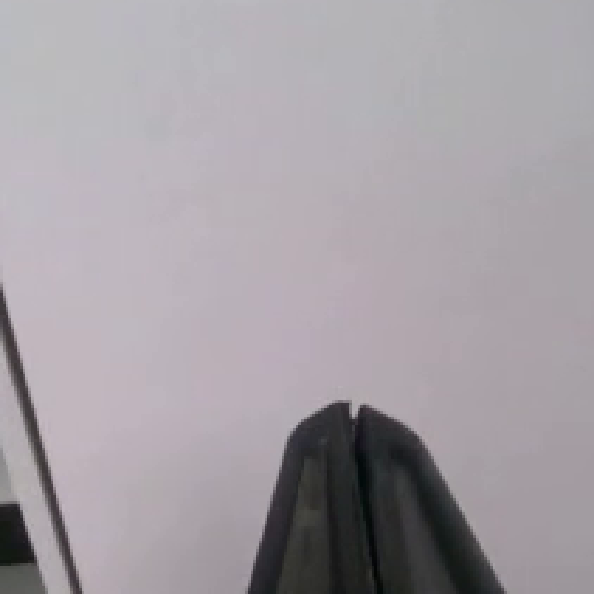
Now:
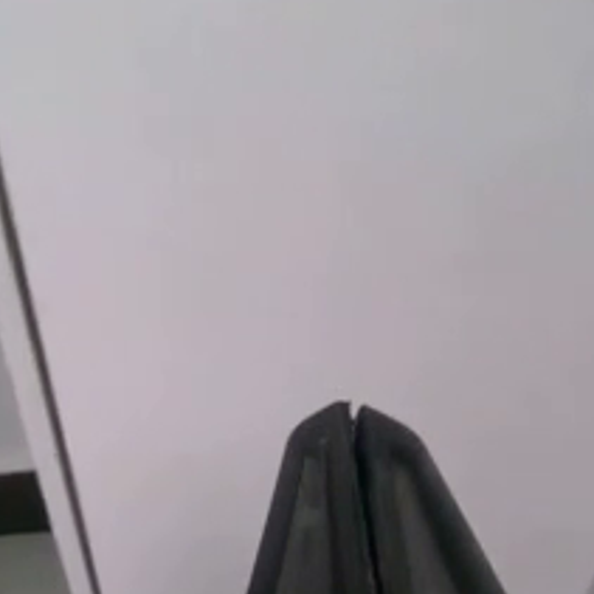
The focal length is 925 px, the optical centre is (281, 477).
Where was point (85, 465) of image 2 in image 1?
[87, 530]
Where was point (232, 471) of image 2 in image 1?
[244, 534]
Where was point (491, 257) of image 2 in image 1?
[528, 317]
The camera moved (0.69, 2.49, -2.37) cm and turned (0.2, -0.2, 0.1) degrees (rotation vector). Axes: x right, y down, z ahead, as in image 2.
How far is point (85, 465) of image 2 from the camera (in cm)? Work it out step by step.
Match in image 1: (87, 530)
Lens distortion: small
Corrected for the turn = (87, 530) rotated by (-0.2, 0.2, -0.1) degrees = (90, 534)
Shift in y = 534 − 465 = 69 px
Pixels from centre = 534 − 477 = 57 px
Depth = (focal length × move down − pixels from centre × move ahead) / shift = (925 × 2.49 − 57 × (-2.37)) / 69 = (2303.25 − (-135.09)) / 69 = 2438.34 / 69 = 35.3 cm
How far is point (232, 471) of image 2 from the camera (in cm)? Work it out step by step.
Match in image 1: (244, 534)
Lens distortion: small
Corrected for the turn = (244, 534) rotated by (-0.2, 0.2, -0.1) degrees = (247, 537)
Shift in y = 537 − 471 = 66 px
Pixels from centre = 537 − 477 = 60 px
Depth = (focal length × move down − pixels from centre × move ahead) / shift = (925 × 2.49 − 60 × (-2.37)) / 66 = (2303.25 − (-142.2)) / 66 = 2445.45 / 66 = 37.1 cm
